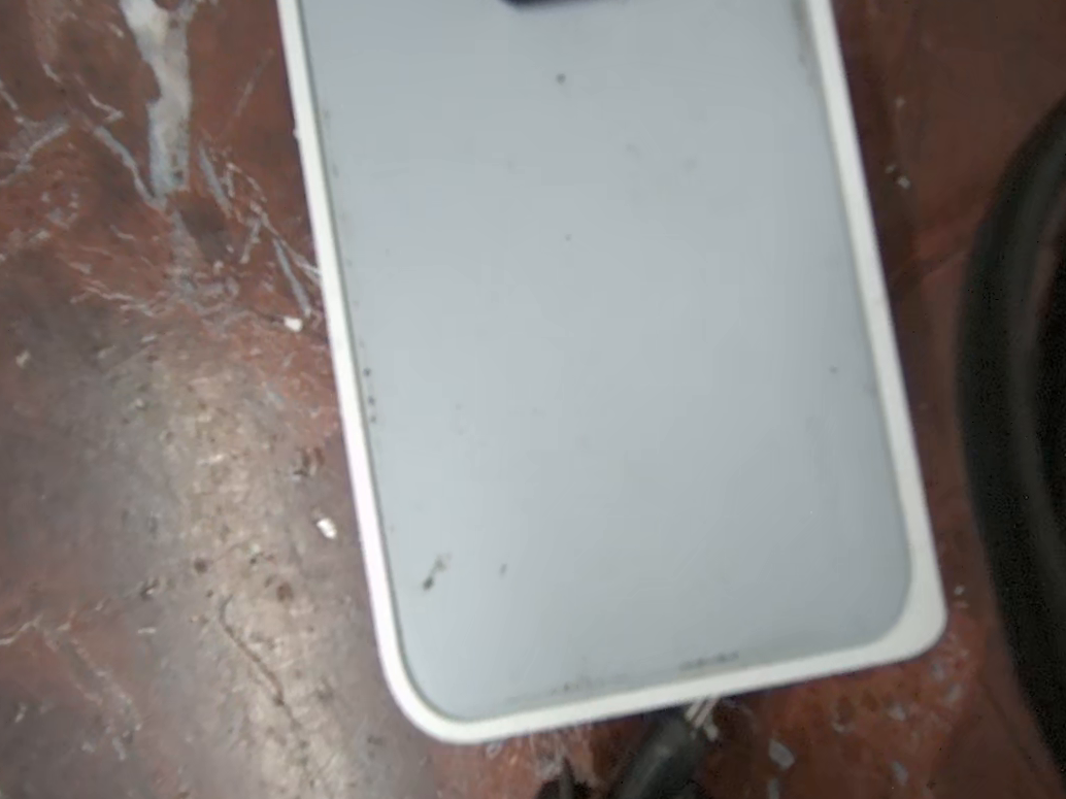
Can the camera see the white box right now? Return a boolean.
true
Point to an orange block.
There isn't an orange block in this view.
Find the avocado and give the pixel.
I can't see the avocado here.
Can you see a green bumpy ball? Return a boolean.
false
